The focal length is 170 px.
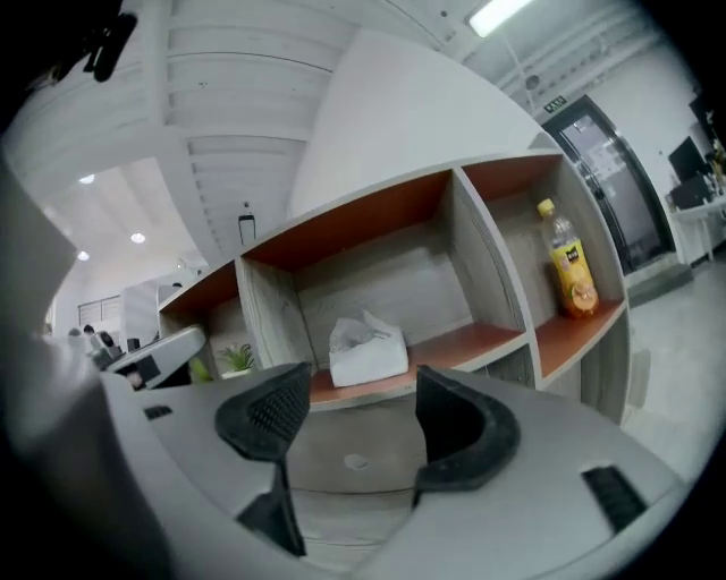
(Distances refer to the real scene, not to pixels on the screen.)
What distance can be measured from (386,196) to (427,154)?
50.9 cm

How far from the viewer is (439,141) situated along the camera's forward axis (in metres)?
0.453

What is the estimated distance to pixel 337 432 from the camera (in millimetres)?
287

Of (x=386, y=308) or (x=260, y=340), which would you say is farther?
(x=386, y=308)

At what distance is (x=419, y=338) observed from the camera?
11.02 inches

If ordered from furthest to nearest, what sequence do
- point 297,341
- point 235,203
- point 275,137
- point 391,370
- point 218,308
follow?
1. point 235,203
2. point 275,137
3. point 218,308
4. point 297,341
5. point 391,370

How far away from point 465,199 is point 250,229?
238.4 cm

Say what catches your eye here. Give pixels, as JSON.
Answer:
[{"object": "orange-juice bottle", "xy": [564, 263]}]

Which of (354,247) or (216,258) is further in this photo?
(216,258)

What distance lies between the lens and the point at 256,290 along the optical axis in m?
0.218

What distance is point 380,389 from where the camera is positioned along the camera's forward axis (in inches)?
6.38

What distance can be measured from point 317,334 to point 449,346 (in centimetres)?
22.9

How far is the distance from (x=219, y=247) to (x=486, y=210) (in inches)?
136.53

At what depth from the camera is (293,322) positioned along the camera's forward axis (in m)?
0.280

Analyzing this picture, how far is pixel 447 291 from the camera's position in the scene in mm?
281

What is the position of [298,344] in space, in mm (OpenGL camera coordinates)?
(-108, -104, -270)

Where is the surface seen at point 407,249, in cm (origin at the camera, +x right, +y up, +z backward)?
(8.1, 6.1, -30.2)

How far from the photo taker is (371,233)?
289 mm
